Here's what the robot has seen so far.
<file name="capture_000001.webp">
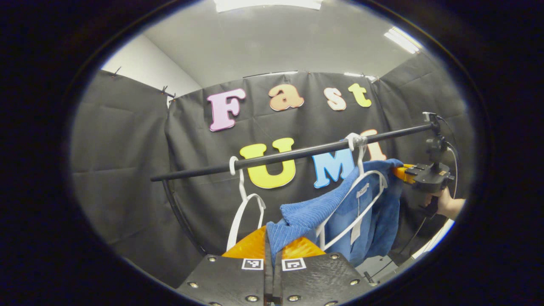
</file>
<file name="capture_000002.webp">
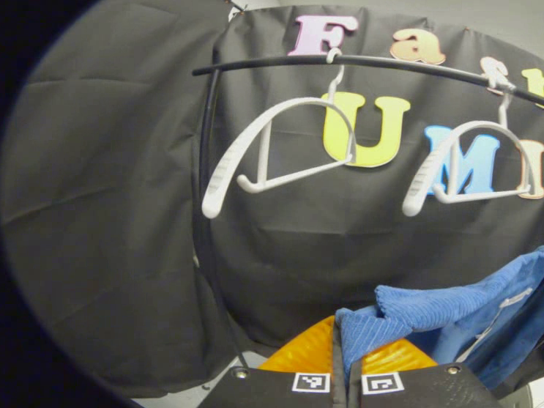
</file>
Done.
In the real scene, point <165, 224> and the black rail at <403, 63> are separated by 37.4 in, point to point.
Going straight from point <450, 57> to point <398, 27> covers 12.0 in.
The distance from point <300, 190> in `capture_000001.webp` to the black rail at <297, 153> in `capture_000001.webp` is 26.7 in.
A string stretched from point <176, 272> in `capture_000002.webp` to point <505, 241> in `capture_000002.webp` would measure 56.8 in.
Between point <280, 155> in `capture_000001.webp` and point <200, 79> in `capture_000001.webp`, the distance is 119.6 in.
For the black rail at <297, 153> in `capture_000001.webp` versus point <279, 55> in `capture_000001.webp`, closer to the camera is the black rail at <297, 153> in `capture_000001.webp`.
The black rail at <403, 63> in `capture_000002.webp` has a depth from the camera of 9.0 in.
